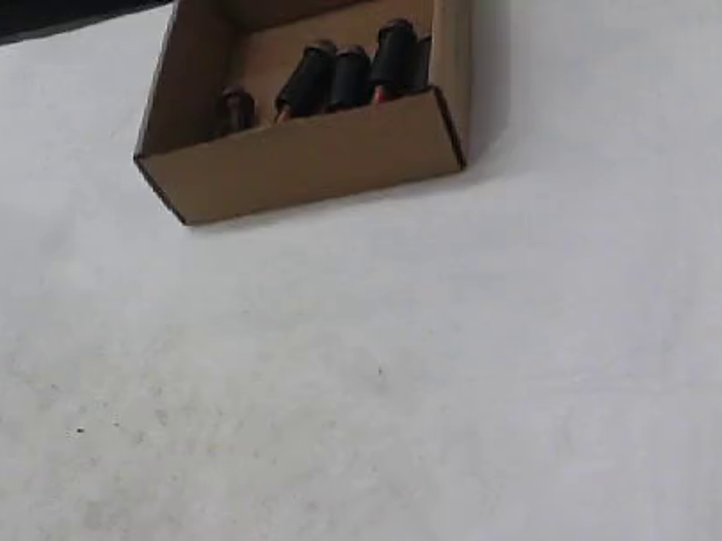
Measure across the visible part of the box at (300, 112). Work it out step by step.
Actual size ≈ 15.6 cm
Edges: (146, 112), (468, 112)
Size in the image = 468 - 146 = 322 px
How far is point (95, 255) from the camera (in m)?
0.460
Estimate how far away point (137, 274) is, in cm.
43.8
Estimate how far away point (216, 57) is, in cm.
49.6
